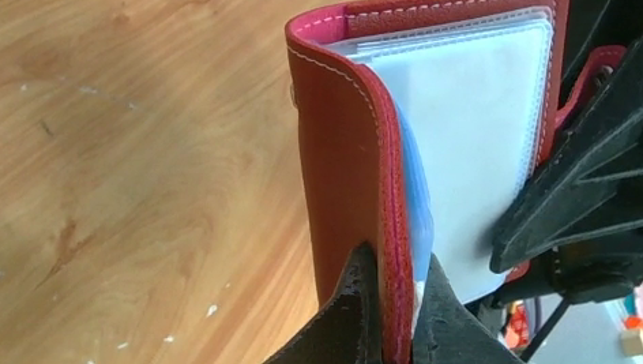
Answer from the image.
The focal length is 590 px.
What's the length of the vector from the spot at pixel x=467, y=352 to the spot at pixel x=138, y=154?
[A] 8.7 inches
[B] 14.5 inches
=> [A]
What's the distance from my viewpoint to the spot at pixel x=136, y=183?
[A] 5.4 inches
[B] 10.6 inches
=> [B]
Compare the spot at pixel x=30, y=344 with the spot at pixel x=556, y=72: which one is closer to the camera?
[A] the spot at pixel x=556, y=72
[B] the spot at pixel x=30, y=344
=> [A]
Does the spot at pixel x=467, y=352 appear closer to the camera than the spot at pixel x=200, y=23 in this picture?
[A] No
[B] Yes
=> [B]
